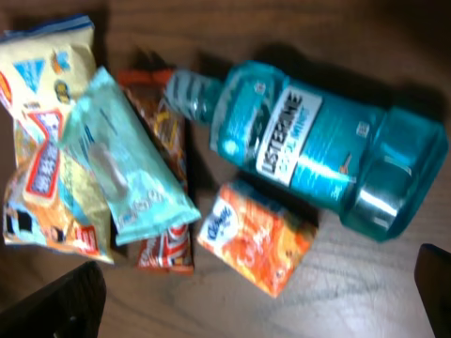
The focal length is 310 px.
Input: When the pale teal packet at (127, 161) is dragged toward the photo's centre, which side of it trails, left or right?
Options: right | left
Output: left
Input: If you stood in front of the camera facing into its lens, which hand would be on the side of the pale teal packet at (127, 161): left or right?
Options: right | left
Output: right
